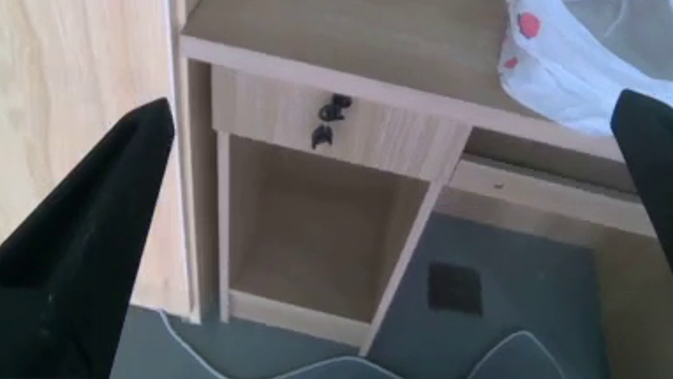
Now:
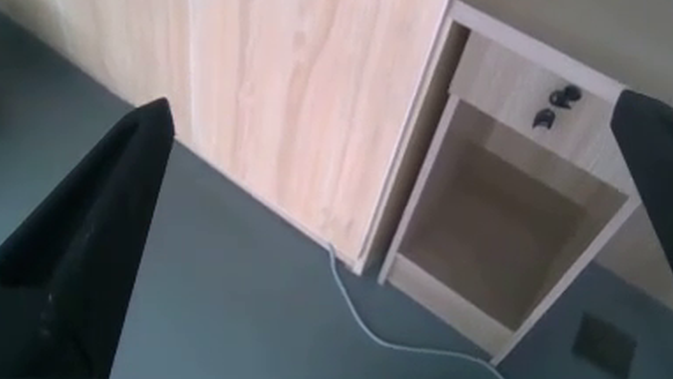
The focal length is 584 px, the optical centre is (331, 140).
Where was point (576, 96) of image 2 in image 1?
[346, 103]
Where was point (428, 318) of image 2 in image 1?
[285, 337]
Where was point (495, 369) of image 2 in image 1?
[366, 359]
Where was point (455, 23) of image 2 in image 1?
[190, 61]
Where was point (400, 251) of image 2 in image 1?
[232, 286]
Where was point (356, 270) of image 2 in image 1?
[194, 320]
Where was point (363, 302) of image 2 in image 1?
[213, 351]
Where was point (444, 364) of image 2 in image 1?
[315, 377]
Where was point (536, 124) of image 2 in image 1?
[316, 142]
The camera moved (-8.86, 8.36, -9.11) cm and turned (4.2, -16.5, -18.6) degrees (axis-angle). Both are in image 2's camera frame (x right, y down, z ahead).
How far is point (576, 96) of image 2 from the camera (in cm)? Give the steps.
In image 1: (346, 103)
Lens distortion: small
Without the rotation = (346, 103) rotated by (-4.2, 16.5, 18.6) degrees = (522, 180)
Disparity in y = 180 - 96 = 84 px
Pixels from centre = 180 - 140 = 40 px
Depth = (focal length * move down - pixels from centre * move ahead) / disparity = (584 * 8.36 - 40 * (-9.11)) / 84 = (4882.24 - (-364.4)) / 84 = 5246.64 / 84 = 62.5 cm
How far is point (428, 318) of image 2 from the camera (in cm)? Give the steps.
In image 1: (285, 337)
Lens distortion: small
Without the rotation = (285, 337) rotated by (-4.2, 16.5, 18.6) degrees = (383, 388)
Disparity in y = 388 - 318 = 70 px
Pixels from centre = 388 - 140 = 248 px
Depth = (focal length * move down - pixels from centre * move ahead) / disparity = (584 * 8.36 - 248 * (-9.11)) / 70 = (4882.24 - (-2259.28)) / 70 = 7141.52 / 70 = 102.0 cm
